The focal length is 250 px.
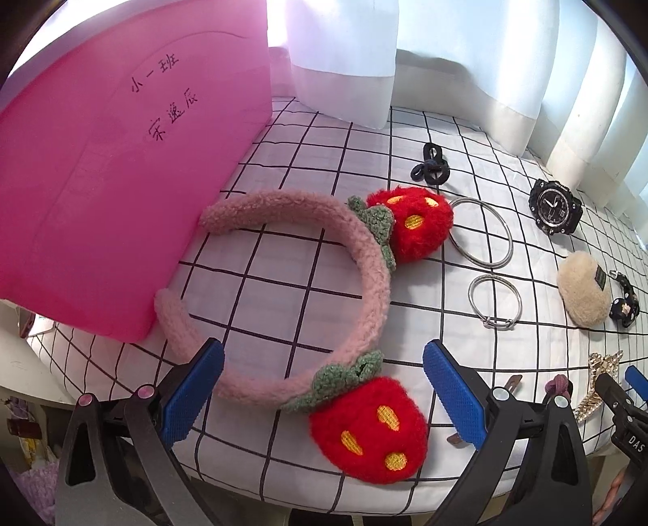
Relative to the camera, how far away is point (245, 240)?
187mm

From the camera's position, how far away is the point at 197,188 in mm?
169

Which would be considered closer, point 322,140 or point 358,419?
point 358,419

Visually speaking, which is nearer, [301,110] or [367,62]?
[367,62]

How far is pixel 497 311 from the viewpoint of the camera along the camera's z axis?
0.155 m

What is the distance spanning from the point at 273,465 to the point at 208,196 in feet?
0.685

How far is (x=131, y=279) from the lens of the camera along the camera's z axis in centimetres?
12.4

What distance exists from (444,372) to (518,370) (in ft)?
0.369

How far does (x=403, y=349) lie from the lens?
0.485 feet

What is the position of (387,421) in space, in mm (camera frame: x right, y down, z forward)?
(30, 72, 101)

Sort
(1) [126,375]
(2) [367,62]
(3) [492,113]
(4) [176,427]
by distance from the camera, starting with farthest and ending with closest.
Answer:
(3) [492,113] → (2) [367,62] → (1) [126,375] → (4) [176,427]

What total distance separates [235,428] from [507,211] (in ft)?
0.971

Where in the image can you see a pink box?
[101,194]

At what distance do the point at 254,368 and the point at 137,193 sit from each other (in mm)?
129

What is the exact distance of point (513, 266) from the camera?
0.170m

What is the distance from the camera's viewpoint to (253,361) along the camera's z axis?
14.7cm

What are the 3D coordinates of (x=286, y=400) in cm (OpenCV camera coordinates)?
(-1.9, 6.4, 11.0)

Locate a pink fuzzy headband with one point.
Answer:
[369, 283]

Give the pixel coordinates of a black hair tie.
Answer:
(431, 166)

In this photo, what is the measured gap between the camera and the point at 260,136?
249 mm
